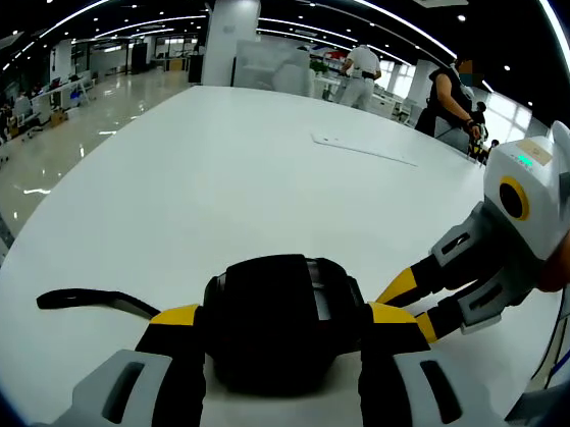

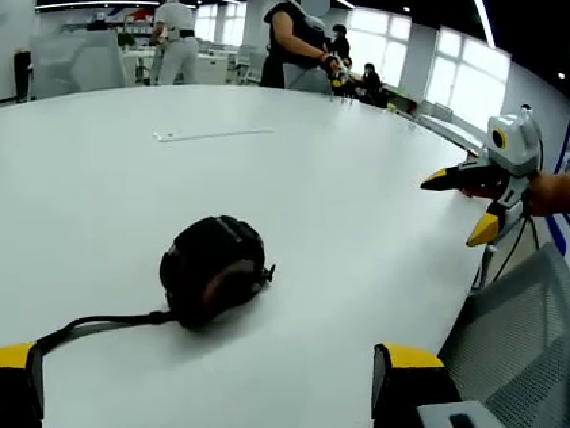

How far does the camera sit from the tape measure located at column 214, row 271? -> Estimated at 19.3 cm.
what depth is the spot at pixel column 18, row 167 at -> Somewhere near 33.1 cm.
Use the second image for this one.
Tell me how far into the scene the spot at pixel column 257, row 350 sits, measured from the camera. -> 22.2 cm, roughly.
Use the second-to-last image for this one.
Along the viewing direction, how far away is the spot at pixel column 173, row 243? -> It's about 18.5 cm away.
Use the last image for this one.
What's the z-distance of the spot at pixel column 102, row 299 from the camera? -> 21.2 cm.
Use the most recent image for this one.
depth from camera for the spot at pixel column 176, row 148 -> About 51.5 cm from the camera.
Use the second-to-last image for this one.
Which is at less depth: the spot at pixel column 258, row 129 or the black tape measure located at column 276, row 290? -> It looks like the black tape measure located at column 276, row 290 is nearer.
